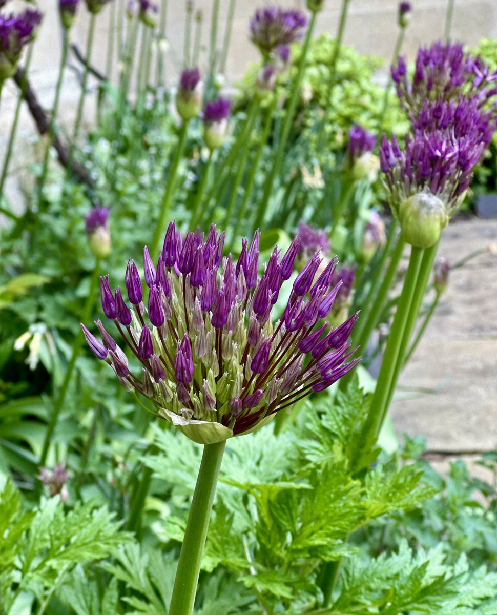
Looking at the picture, what's the actual width of the allium umbel near column 222, row 333? (Unit: millimetres)
Answer: roughly 74 millimetres
Width across the green bud capsule near column 422, row 219, please. (Unit: millimetres)
Answer: roughly 19 millimetres
how far away is the allium umbel near column 222, row 333 from the green bud capsule near column 422, row 219
(Unit: millimetres)
Answer: roughly 101 millimetres
Which is the far one, the green bud capsule near column 422, row 219 or the allium umbel near column 222, row 333?
Answer: the green bud capsule
